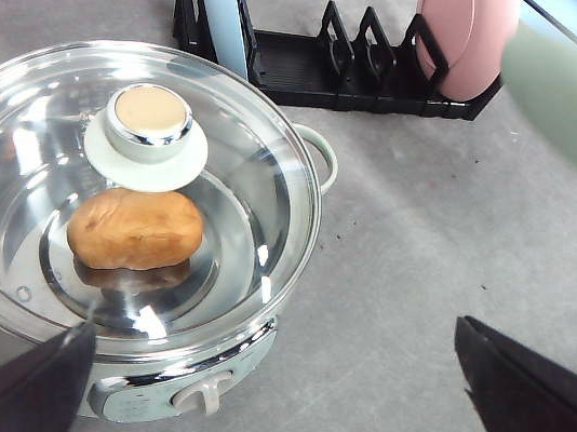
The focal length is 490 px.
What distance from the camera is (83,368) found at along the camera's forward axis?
96mm

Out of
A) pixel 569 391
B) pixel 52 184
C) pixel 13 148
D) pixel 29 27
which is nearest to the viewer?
pixel 569 391

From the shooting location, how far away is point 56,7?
0.581 meters

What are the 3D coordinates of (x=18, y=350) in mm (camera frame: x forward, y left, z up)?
(260, 143, -71)

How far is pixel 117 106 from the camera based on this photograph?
0.887ft

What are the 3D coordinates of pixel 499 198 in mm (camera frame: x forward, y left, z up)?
(617, -263, 22)

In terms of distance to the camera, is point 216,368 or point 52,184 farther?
point 52,184

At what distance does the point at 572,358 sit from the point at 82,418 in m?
0.465

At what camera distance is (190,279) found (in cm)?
40.0

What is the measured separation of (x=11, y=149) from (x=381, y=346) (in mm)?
342

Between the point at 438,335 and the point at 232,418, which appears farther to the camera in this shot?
the point at 438,335

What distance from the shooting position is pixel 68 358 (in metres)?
0.089

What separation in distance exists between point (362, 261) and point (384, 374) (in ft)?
0.371

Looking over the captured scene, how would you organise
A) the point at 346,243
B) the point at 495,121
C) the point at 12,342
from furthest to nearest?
the point at 495,121 > the point at 346,243 > the point at 12,342

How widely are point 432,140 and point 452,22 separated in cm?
14.4

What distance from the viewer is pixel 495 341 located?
0.305 feet

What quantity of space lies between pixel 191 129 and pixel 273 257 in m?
0.101

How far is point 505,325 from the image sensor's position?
50.6 cm

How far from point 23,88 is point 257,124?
0.166 m

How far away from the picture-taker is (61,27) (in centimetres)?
56.3

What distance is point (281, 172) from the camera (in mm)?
374

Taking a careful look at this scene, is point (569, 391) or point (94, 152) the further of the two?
point (94, 152)

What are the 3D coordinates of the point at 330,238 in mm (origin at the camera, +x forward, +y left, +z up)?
(507, -43, -23)
